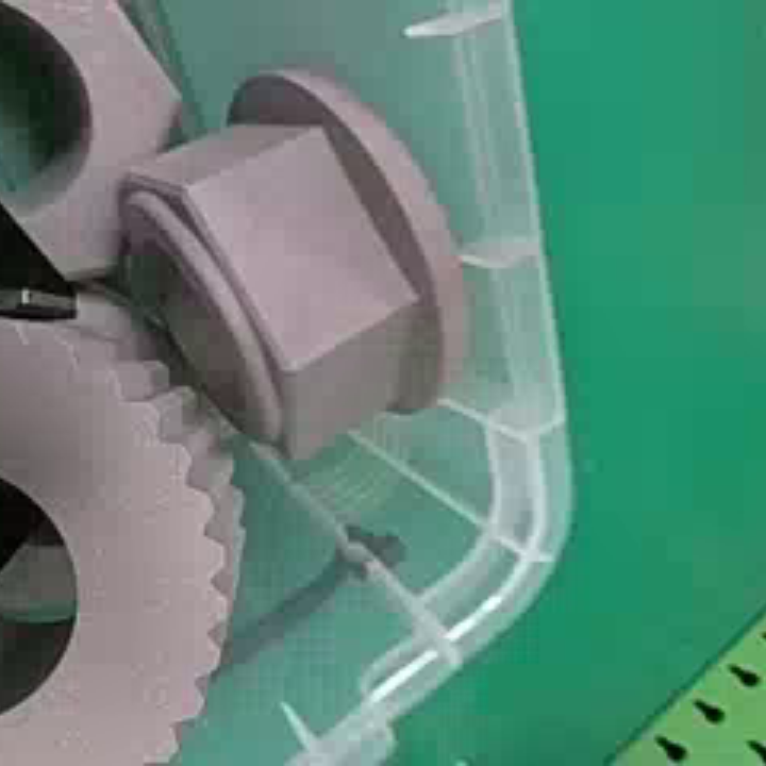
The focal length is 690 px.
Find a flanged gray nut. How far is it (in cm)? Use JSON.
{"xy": [295, 263], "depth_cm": 15.2}
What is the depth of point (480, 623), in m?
0.19
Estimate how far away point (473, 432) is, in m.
0.19
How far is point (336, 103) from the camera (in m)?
0.15
